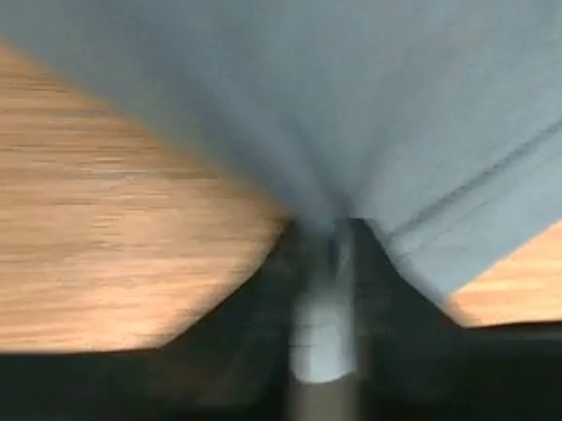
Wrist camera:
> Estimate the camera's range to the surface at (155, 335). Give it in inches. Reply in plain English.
The range from the camera to the surface at (155, 335) is 6.4 inches.
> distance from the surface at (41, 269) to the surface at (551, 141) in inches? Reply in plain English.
The segment joining the surface at (41, 269) and the surface at (551, 141) has a length of 4.1 inches.
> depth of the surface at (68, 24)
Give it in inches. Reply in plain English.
The distance between the camera and the surface at (68, 24) comes out to 4.7 inches.
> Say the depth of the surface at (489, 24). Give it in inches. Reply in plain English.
The distance between the camera and the surface at (489, 24) comes out to 5.3 inches.
